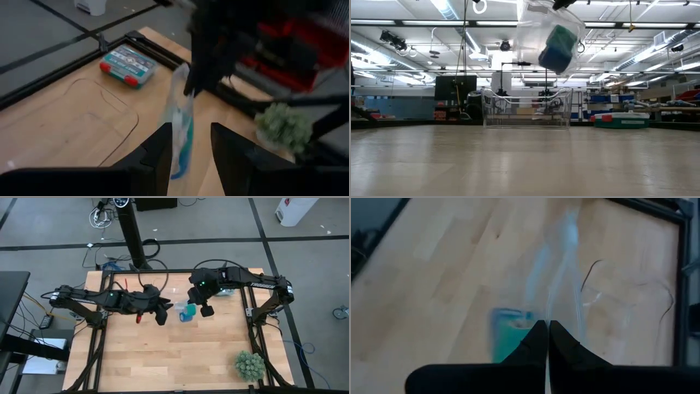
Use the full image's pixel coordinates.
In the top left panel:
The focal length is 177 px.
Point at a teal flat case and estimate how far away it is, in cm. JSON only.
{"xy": [129, 64], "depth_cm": 54.4}
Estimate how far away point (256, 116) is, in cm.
55.5
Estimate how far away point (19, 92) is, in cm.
41.9
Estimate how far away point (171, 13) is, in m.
2.949
